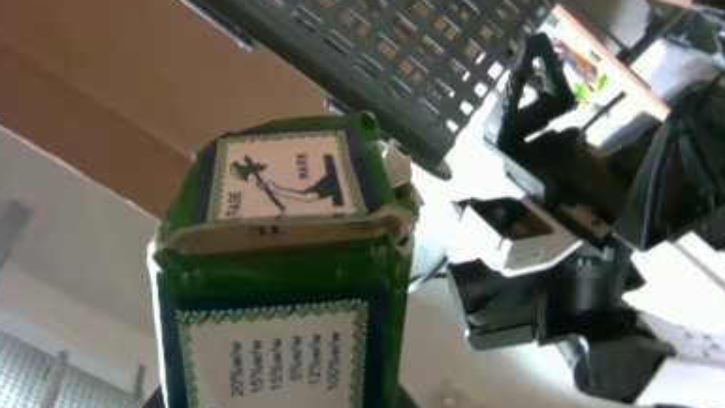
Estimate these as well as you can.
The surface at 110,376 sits 232.4 centimeters from the camera.
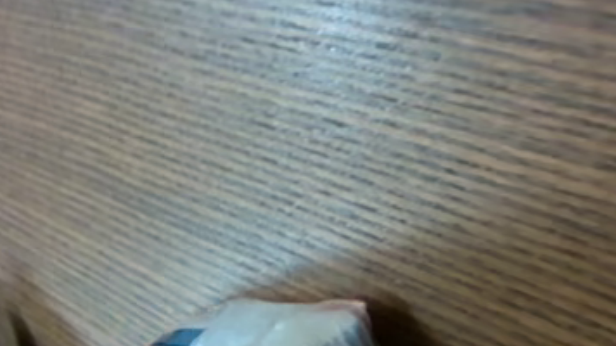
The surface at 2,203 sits 16.3 centimeters from the camera.
